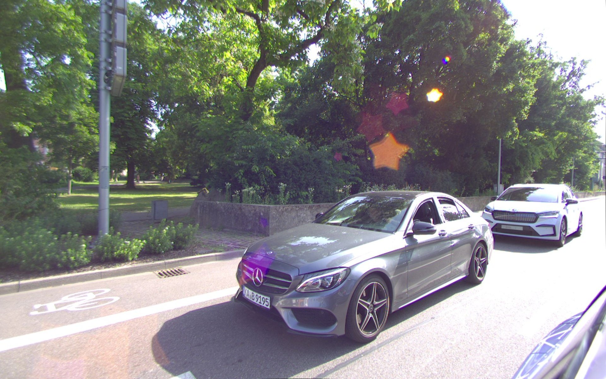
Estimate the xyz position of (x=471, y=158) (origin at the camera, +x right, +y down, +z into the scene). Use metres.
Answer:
(10.79, -1.65, 19.58)

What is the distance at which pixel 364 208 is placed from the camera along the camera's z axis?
5339 millimetres

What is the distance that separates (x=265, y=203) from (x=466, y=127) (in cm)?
1690

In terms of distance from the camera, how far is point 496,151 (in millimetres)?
23105

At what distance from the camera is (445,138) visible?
27839mm

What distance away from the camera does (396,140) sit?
14.6 meters

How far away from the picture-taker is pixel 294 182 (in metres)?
10.3

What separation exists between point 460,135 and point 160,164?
3076cm

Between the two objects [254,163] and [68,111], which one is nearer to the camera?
[254,163]

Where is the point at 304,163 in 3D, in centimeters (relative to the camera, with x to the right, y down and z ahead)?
(19, -74, 1069)

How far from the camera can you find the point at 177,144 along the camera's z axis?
22.5 m

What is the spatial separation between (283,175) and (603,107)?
120 ft

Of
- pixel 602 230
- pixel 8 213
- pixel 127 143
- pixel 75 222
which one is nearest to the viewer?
pixel 8 213

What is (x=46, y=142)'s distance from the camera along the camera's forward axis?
2265 cm

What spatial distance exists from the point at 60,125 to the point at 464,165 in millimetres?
27018

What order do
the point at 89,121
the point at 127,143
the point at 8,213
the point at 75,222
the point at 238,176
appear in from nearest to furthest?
the point at 8,213 < the point at 75,222 < the point at 238,176 < the point at 89,121 < the point at 127,143

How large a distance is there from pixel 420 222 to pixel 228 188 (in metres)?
6.16

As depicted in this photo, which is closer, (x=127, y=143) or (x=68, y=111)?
(x=68, y=111)

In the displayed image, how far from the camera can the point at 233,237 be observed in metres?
7.85

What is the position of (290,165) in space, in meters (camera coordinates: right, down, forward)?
(-0.27, -0.64, 10.29)

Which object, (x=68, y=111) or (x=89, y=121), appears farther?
(x=89, y=121)

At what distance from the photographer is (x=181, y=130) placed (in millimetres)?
22890

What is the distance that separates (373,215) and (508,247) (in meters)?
4.70
